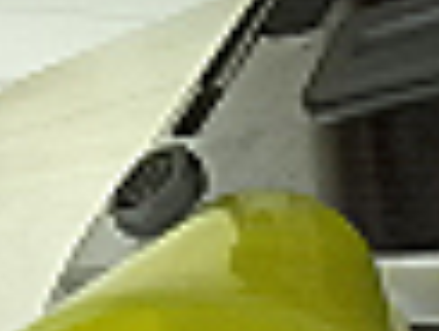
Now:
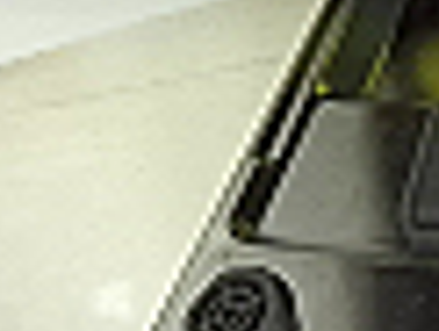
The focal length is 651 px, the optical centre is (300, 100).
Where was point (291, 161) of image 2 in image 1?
[227, 83]
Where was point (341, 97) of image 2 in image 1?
[280, 30]
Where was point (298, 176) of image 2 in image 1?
[236, 95]
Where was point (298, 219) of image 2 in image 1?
[224, 122]
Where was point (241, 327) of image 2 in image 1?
[152, 184]
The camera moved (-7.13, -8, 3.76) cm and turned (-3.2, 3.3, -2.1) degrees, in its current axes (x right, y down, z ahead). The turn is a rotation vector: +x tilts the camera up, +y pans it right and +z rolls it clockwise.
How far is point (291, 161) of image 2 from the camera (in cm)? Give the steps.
Match in image 1: (227, 83)
Lens distortion: small
With the camera's turn undone = (227, 83) rotated by (3.2, -3.3, 2.1) degrees = (190, 43)
Shift in y = 43 - 161 = -118 px
Pixels from centre = 43 - 100 = -57 px
Depth = (focal length × move down - pixels from centre × move ahead) / shift = (651 × (-8) - (-57) × 3.76) / (-118) = (-5208 - (-214.32)) / (-118) = -4993.68 / (-118) = 42.3 cm
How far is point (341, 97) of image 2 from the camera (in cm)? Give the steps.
Match in image 1: (280, 30)
Lens distortion: small
With the camera's turn undone = (280, 30) rotated by (3.2, -3.3, 2.1) degrees = (245, -9)
Shift in y = -9 - 97 = -106 px
Pixels from centre = -9 - 100 = -109 px
Depth = (focal length × move down - pixels from centre × move ahead) / shift = (651 × (-8) - (-109) × 3.76) / (-106) = (-5208 - (-409.84)) / (-106) = -4798.16 / (-106) = 45.3 cm
